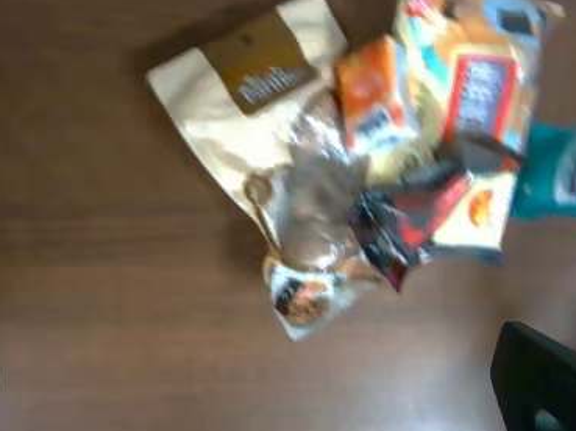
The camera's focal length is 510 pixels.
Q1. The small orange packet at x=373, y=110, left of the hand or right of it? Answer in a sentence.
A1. Pretty sure it's right.

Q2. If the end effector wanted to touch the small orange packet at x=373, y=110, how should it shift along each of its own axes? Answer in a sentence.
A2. Shift 0.089 m right, 0.045 m down and 0.272 m forward.

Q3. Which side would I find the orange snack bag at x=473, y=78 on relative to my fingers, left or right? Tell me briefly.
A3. My answer: right.

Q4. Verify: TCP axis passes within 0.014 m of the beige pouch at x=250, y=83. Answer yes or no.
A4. No.

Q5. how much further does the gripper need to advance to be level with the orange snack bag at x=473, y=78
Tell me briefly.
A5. Approximately 0.297 m.

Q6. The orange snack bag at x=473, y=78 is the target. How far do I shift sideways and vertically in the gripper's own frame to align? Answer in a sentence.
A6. The in-plane displacement from the gripper axis to the orange snack bag at x=473, y=78 amounts to 0.168 m right and 0.029 m down.

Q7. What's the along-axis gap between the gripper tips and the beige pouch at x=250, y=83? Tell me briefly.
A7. 0.285 m along the approach axis.

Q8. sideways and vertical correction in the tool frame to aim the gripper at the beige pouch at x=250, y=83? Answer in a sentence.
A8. To line the gripper up with the beige pouch at x=250, y=83 in its own frame, it should move 0.002 m right and 0.030 m down.

